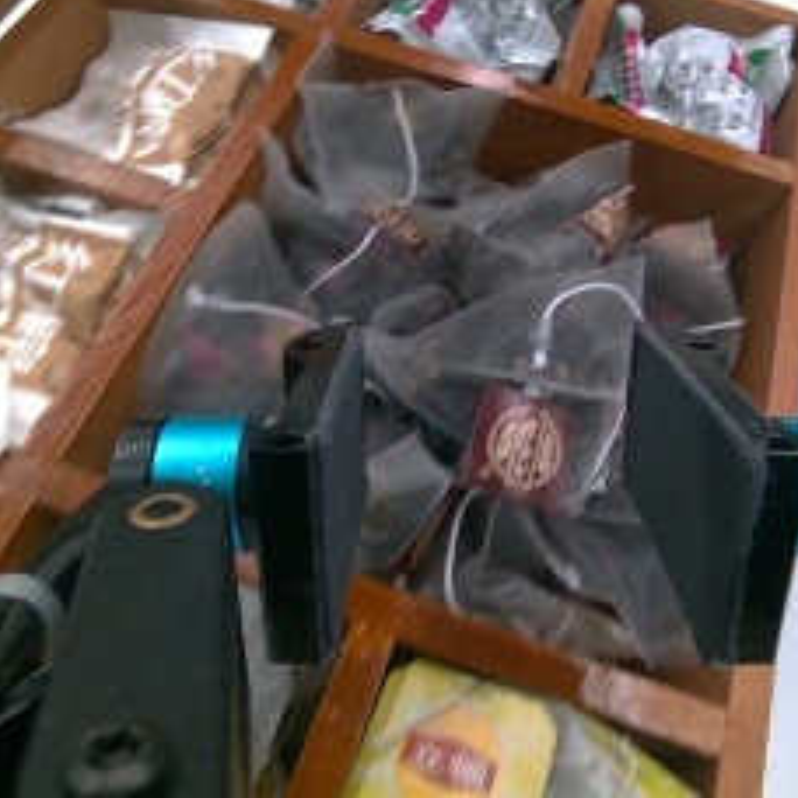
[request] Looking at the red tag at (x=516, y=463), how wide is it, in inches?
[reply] Approximately 0.8 in.
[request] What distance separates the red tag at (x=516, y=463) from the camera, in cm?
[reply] Close to 14.3 cm.
